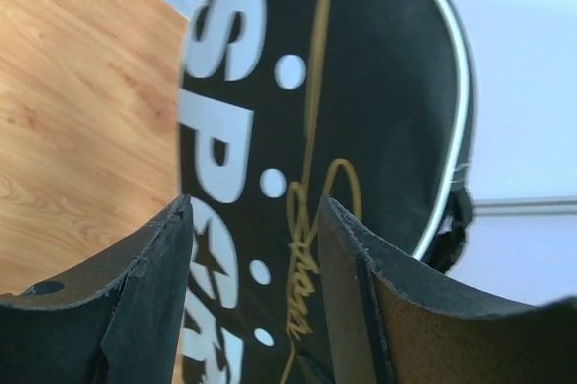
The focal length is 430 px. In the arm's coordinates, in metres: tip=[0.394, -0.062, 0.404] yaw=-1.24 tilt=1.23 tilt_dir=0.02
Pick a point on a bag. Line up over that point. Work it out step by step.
Bag: pixel (326, 98)
Where the gripper would land: (0, 230)
Gap right in the picture: about 0.080 m
Gap up in the picture: about 0.068 m
Picture right, in the arm's axes = (cos(yaw), sin(yaw)) = (cos(-1.24), sin(-1.24)) = (0.325, -0.946)
Picture up, in the arm's axes = (-sin(yaw), cos(yaw)) = (0.946, 0.325)
Move = gap right * picture right + gap up * picture up = 0.080 * (0.325, -0.946) + 0.068 * (0.946, 0.325) = (0.090, -0.054) m
New position = tip + move = (0.394, -0.062) + (0.090, -0.054) = (0.484, -0.116) m
Distance to move = sqrt(0.090^2 + (-0.054)^2) = 0.105 m
Lined up before moving (within 0.02 m)? 0.105 >= 0.02, so no
